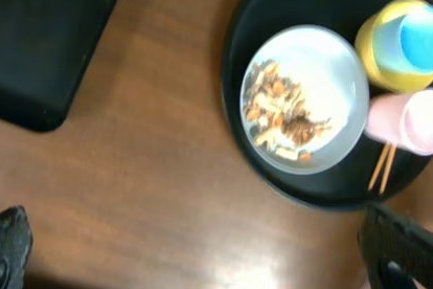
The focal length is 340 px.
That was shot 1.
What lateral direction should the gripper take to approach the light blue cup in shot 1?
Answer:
right
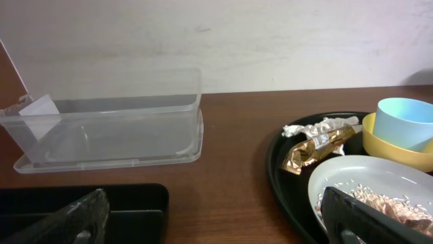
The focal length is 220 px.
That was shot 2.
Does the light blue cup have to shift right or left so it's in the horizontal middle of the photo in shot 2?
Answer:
left
